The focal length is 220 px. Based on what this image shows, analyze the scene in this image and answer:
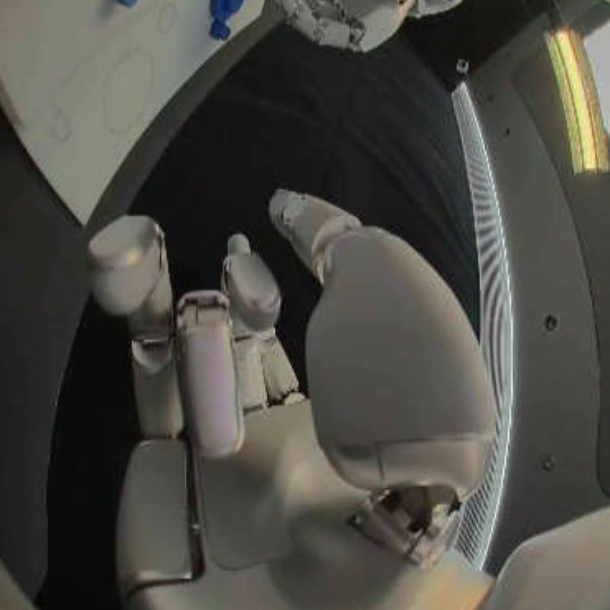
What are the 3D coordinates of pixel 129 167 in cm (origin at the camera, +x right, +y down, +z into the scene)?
(-18.5, -10.9, 17.0)

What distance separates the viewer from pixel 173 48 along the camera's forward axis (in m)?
0.133

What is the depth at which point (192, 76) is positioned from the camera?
19.0 centimetres

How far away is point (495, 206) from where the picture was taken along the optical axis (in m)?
1.401

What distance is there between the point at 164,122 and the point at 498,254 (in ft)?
6.806

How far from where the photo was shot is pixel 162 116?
18.1 centimetres

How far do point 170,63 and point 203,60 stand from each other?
74mm

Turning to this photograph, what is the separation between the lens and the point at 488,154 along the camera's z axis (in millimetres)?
1454

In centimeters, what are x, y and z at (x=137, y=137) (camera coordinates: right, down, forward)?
(-17.0, -12.9, 15.9)

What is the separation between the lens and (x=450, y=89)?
1.890 m

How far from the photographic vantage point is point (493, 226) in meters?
1.409

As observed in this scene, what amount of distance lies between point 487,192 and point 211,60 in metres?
2.238

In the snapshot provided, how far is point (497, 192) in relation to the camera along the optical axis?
54.42 inches

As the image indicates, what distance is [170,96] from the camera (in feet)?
0.572

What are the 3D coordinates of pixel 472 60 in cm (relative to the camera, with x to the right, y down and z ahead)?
(189.9, -211.8, 141.0)
